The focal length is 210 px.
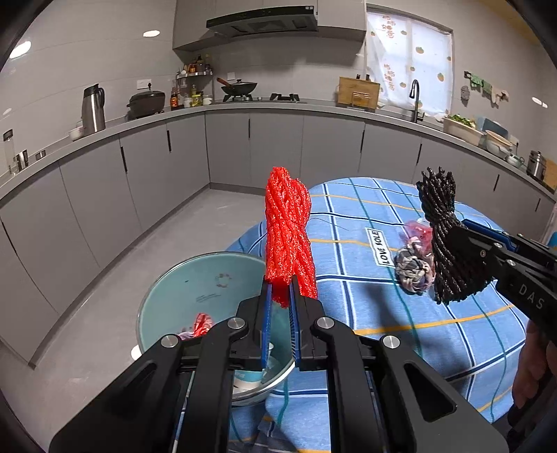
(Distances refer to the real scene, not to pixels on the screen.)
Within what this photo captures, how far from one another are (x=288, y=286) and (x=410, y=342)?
17.7 centimetres

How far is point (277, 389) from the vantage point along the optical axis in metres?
0.21

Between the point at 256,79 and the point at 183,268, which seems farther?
the point at 256,79

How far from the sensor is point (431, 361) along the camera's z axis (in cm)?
15.4

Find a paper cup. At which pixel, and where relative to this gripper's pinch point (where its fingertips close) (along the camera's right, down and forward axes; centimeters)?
(249, 378), offset (-4.8, 21.0, 15.9)

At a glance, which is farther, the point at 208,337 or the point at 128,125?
the point at 128,125

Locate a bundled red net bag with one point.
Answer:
[287, 232]

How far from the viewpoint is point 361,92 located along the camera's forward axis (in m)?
1.46

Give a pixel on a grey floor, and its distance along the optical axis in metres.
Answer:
(104, 314), 0.759 metres

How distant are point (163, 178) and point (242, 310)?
4.818 feet

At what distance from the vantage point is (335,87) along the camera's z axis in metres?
1.59

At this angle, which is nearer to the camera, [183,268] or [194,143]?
[183,268]

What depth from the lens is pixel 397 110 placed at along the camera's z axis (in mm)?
1529

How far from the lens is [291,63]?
1.56m

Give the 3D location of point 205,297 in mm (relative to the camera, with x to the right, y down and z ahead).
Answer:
(-128, 119, 347)

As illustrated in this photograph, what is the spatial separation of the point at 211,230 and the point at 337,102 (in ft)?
5.06

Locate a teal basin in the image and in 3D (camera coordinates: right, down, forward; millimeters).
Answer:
(181, 296), at (-157, 109, 309)

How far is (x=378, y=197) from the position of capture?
0.48m

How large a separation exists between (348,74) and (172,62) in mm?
1714

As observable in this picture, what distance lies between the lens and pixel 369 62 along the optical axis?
1355mm

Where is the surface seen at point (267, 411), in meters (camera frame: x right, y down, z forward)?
(-0.014, 0.223, 0.193)
